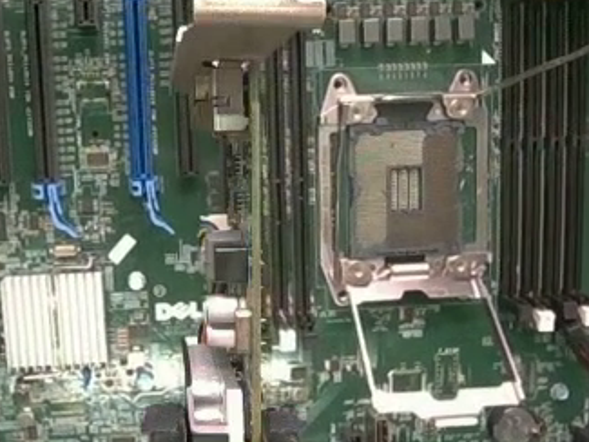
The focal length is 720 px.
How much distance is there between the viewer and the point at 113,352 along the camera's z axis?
1.024 feet

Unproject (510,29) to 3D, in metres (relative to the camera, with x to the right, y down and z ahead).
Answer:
(0.093, -0.084, 0.328)

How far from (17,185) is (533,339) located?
246 millimetres

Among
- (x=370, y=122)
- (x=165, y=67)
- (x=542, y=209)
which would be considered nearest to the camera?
(x=165, y=67)

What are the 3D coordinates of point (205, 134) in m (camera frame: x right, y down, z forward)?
(-0.039, -0.037, 0.307)

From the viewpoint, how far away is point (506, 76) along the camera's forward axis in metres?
0.330

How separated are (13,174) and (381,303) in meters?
0.172

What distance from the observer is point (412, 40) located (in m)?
0.317

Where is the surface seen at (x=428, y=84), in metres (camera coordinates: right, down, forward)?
(0.058, -0.060, 0.325)

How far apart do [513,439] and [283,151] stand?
17.3cm

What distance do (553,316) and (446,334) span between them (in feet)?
0.150

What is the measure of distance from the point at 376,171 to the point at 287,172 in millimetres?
39

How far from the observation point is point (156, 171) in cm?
30.6

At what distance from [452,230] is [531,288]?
0.046m

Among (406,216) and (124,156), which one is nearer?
(124,156)

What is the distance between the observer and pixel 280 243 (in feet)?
1.045

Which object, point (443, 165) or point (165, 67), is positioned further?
point (443, 165)

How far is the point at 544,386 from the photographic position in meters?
0.357

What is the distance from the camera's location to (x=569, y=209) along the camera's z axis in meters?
0.342

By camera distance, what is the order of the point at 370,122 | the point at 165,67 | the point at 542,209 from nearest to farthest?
the point at 165,67, the point at 370,122, the point at 542,209

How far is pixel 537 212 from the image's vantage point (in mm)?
342

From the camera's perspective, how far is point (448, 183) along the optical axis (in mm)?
331
